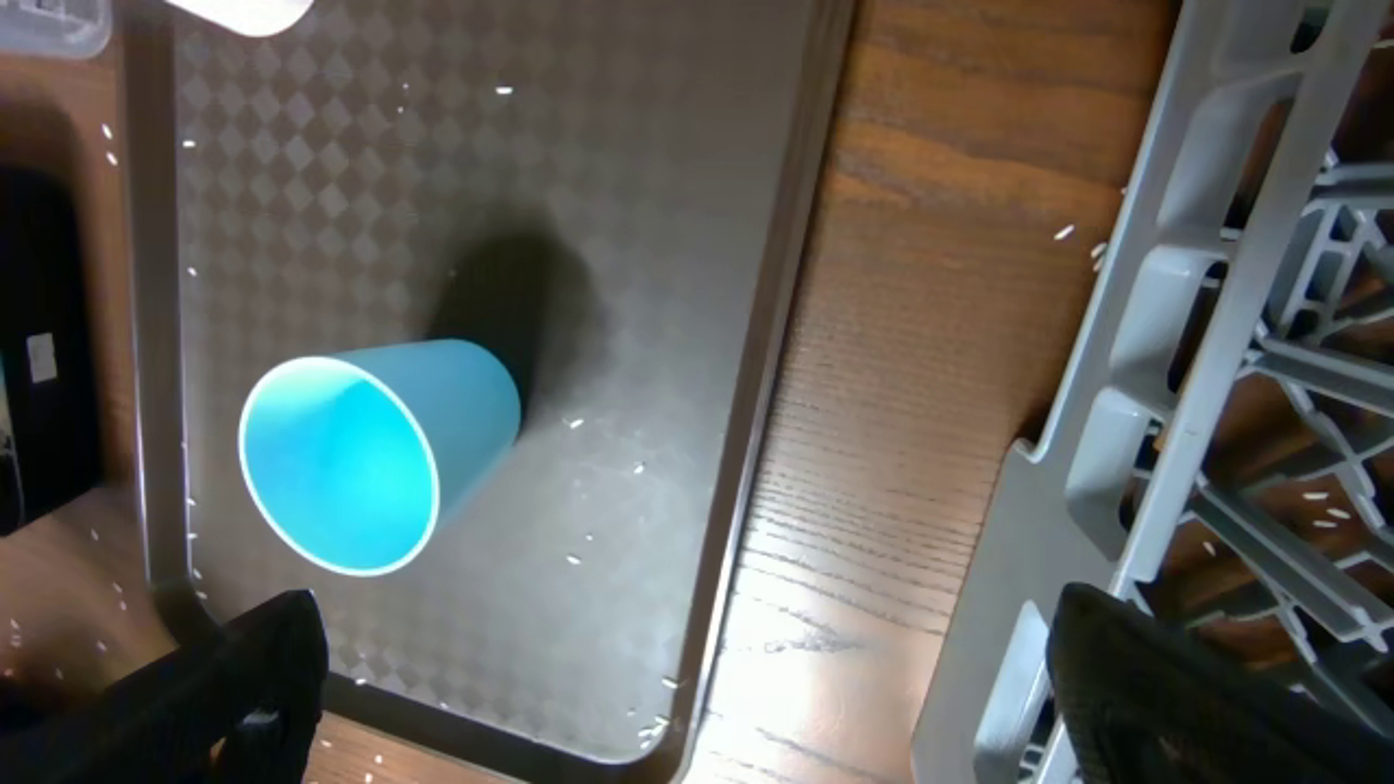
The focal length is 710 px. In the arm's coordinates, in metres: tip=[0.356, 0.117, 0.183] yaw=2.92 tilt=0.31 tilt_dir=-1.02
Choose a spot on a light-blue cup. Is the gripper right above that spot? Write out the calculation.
Light-blue cup: pixel (380, 425)
Spot straight below the gripper: (798, 378)
Gap right in the image: about -0.168 m
Gap up in the image: about -0.023 m
Image right, in the arm's axes = (cos(yaw), sin(yaw)) = (cos(2.92), sin(2.92)) = (-0.976, 0.220)
Image up, in the arm's axes = (-sin(yaw), cos(yaw)) = (-0.220, -0.976)
Move = gap right * image right + gap up * image up = -0.168 * (-0.976, 0.220) + (-0.023) * (-0.220, -0.976) = (0.169, -0.015) m
Goal = tip + move = (0.356, 0.117) + (0.169, -0.015) = (0.525, 0.102) m
Distance to move = sqrt(0.169^2 + (-0.015)^2) = 0.170 m
Lined up (within 0.02 m)? 0.170 >= 0.02, so no
